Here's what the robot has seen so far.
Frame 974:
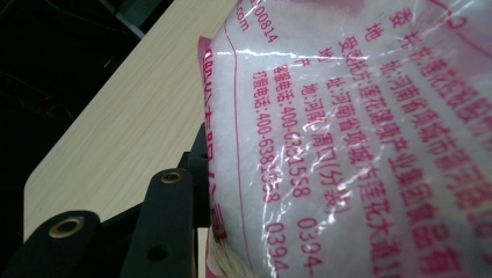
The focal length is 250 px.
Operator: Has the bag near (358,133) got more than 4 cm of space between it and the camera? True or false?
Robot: True
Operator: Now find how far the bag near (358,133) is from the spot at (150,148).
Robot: 25.8 cm
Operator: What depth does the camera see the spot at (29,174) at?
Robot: 117.2 cm
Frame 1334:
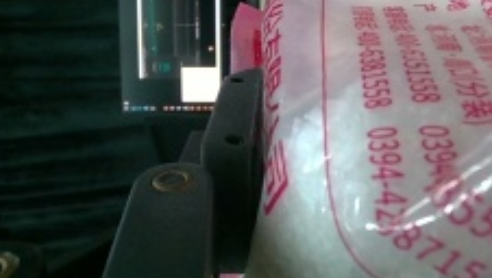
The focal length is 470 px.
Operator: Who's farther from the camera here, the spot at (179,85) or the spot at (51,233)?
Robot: The spot at (51,233)
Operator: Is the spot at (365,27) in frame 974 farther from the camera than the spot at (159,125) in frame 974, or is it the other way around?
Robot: The spot at (159,125) in frame 974
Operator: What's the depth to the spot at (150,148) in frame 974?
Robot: 28.6 cm
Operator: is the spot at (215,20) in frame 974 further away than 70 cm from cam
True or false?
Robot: False
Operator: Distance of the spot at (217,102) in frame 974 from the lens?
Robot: 9.2 cm
